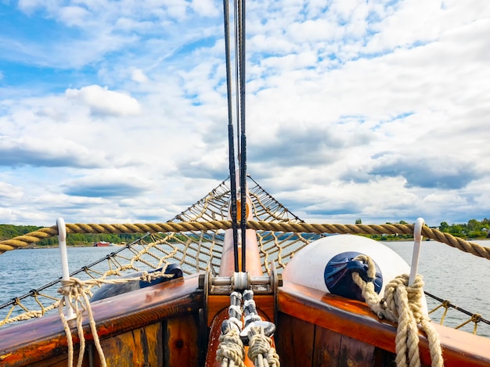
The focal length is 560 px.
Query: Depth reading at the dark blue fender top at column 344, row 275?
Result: about 2.5 metres
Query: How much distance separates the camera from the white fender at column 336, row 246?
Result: about 2.8 metres
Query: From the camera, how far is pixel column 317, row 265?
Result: about 2.7 metres
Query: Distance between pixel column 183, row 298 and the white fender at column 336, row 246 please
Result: about 0.8 metres
